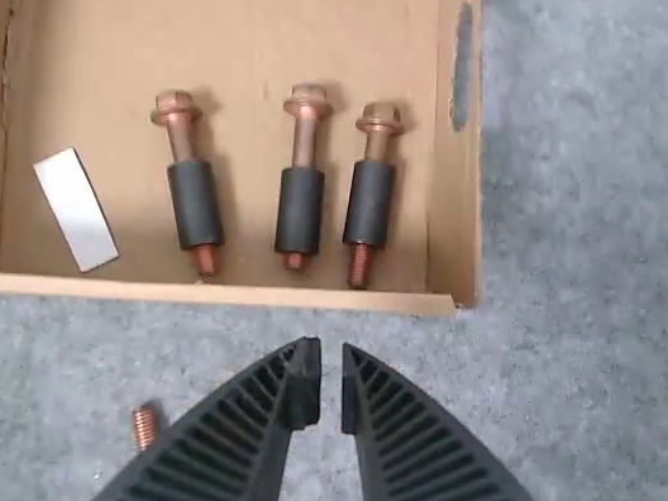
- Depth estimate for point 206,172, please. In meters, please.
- About 0.234m.
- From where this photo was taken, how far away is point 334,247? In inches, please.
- It's 9.6in away.
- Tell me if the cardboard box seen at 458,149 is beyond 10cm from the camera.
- yes
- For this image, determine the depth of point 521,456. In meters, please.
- Its depth is about 0.233m.
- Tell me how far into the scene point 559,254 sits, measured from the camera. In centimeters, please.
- About 24.2cm.
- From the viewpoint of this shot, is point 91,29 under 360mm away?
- yes
